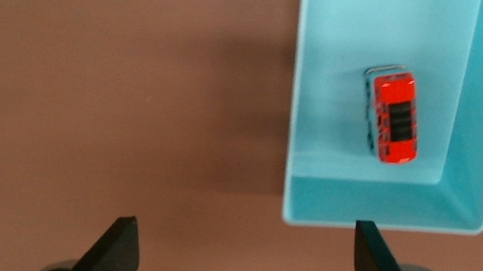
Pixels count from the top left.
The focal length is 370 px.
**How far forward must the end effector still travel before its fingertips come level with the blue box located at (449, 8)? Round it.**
Still 31 cm.

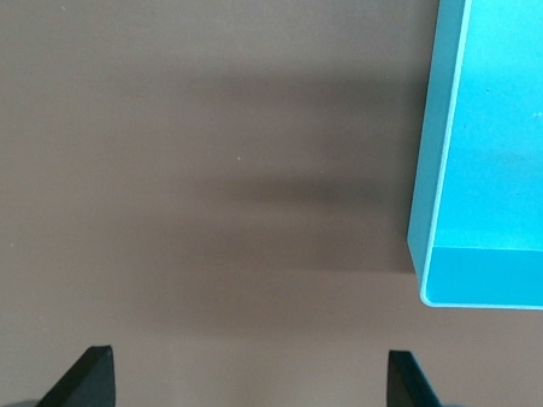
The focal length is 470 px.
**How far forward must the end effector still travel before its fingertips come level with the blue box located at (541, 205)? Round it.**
Still 33 cm.

